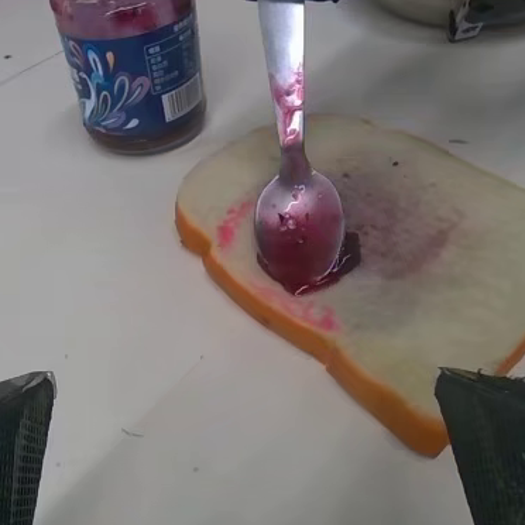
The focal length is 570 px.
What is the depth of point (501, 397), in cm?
8.1
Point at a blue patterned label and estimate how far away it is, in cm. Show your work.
Location: (139, 83)
Edges: (76, 91), (199, 68)
Size in pixels = √((199 − 76)² + (91 − 68)²) = 125 px
Real size ≈ 5.4 cm
Depth = focal length × real size ÷ size in pixels = 570 × 5.4 ÷ 125 = 24.6 cm
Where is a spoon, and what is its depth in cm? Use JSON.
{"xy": [299, 218], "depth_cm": 17.2}
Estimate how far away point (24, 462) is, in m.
0.088
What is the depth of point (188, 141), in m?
0.261
